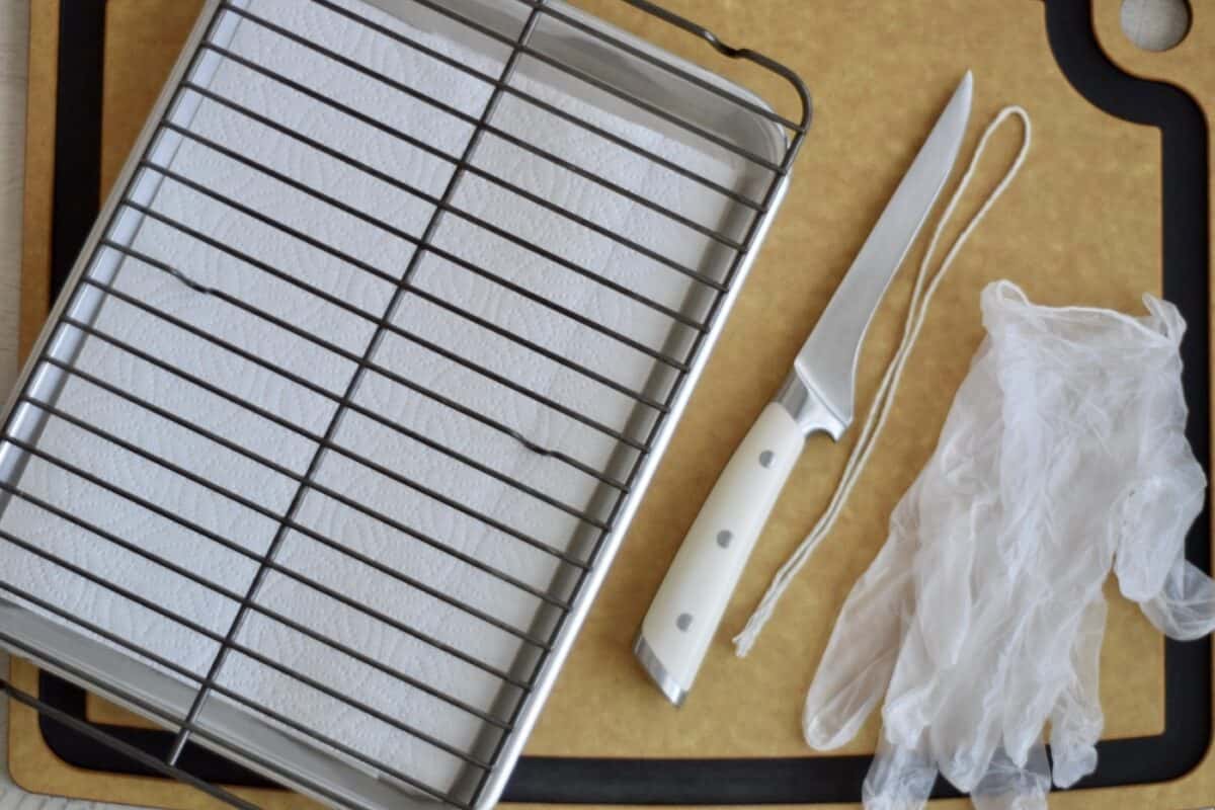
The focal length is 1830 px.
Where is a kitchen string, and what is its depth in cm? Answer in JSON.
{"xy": [889, 378], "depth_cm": 76.3}
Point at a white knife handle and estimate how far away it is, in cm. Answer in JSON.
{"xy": [717, 553], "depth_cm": 72.9}
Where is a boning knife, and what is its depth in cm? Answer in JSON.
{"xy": [789, 427], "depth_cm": 73.9}
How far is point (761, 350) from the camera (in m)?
0.76
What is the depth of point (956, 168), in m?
0.77
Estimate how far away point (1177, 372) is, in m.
0.77
